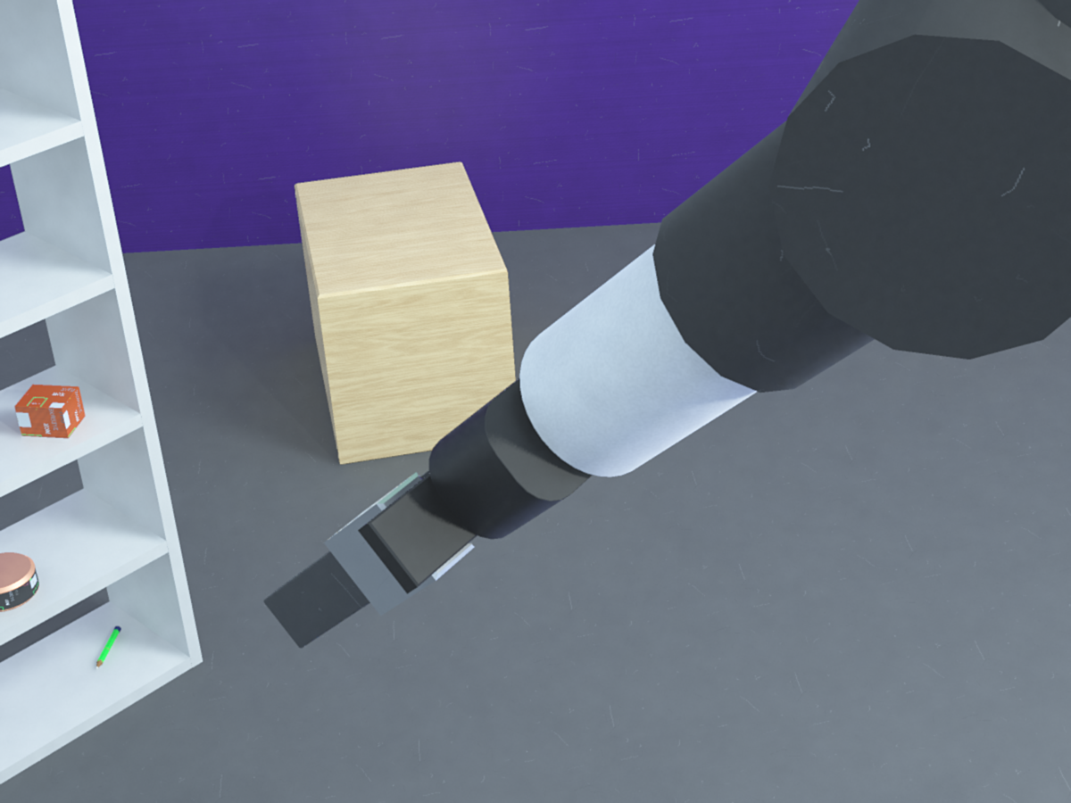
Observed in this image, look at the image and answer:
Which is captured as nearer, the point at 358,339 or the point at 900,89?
the point at 900,89

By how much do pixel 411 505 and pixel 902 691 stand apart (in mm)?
1938

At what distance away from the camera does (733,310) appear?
36.2cm

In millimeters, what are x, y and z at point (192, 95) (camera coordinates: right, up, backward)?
(-649, 578, -3340)

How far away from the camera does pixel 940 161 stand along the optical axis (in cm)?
30.8

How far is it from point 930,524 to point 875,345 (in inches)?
20.84

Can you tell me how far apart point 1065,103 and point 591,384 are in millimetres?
139

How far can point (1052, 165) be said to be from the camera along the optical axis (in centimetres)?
30.1

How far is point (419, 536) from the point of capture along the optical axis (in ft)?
1.394

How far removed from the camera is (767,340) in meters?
0.363

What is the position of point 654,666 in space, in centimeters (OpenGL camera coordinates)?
(15.8, -35.1, -233.6)

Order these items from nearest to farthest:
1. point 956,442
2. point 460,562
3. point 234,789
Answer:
1. point 234,789
2. point 460,562
3. point 956,442

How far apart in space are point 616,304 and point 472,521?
71mm

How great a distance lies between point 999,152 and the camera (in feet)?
0.996

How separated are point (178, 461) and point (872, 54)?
2616 millimetres

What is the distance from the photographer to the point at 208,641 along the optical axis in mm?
2435

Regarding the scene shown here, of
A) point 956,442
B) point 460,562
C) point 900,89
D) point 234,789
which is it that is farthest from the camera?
point 956,442

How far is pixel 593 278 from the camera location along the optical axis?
129.91 inches

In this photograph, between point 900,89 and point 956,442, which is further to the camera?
point 956,442

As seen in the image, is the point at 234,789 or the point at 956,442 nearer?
the point at 234,789

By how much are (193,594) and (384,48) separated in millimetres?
1228

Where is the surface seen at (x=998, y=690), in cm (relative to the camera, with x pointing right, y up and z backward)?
(59.2, -36.9, -225.8)

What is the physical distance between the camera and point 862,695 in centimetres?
226.4
